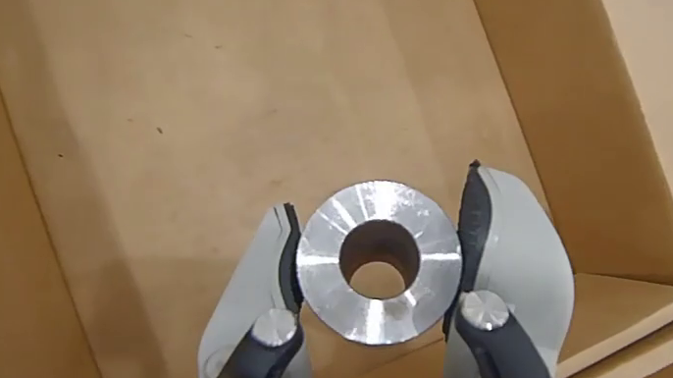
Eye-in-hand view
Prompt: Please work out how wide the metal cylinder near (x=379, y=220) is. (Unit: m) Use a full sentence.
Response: Edge to edge, the metal cylinder near (x=379, y=220) spans 0.038 m.

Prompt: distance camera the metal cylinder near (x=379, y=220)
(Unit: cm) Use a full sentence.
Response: The metal cylinder near (x=379, y=220) has a depth from the camera of 11.2 cm.

